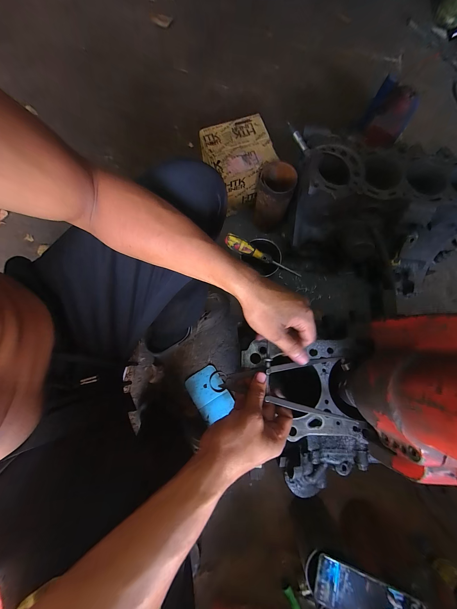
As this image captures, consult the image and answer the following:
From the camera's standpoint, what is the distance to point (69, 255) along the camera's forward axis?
0.360 metres

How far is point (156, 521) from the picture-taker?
220mm

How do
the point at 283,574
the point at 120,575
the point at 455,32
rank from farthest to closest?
the point at 455,32
the point at 283,574
the point at 120,575

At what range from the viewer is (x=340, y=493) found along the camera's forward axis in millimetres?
580

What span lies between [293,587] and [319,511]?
0.552 ft

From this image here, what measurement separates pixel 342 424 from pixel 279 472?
0.377 metres

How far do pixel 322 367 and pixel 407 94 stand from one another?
754 mm

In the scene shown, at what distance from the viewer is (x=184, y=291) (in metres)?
0.472

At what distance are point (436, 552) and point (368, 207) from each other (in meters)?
0.727

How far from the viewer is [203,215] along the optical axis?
0.341m

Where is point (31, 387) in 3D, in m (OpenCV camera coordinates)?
(-0.241, 0.101, 0.273)

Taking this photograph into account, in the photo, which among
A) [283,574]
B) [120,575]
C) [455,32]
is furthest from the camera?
[455,32]

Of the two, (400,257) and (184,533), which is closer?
(184,533)

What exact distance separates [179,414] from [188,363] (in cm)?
13.8

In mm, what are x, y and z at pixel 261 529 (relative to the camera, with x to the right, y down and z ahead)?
(86, 577, 574)

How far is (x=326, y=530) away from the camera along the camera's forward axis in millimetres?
539

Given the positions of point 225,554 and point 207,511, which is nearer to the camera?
point 207,511

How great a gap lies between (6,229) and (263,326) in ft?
3.252

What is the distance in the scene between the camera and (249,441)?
25.1 centimetres

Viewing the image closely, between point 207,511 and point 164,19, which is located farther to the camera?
point 164,19

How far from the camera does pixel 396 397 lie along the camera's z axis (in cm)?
21.3

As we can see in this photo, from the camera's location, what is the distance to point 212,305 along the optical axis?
2.097ft

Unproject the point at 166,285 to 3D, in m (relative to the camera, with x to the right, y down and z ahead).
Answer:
(-0.101, -0.030, 0.367)
